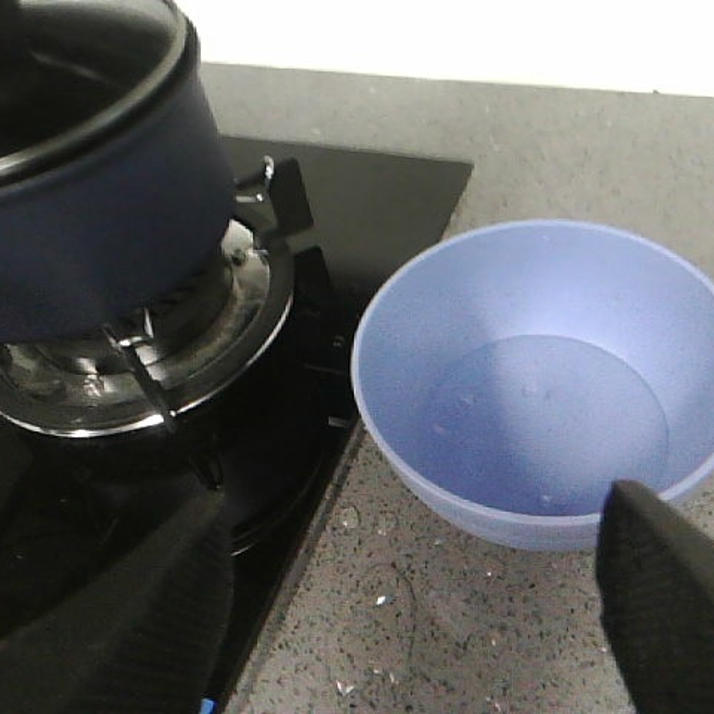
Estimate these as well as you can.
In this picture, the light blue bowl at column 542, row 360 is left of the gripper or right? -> right
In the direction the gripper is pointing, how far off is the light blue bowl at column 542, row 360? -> approximately 0.222 meters
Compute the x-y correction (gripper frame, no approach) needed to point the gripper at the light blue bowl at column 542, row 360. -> right: 0.060 meters / down: 0.059 meters
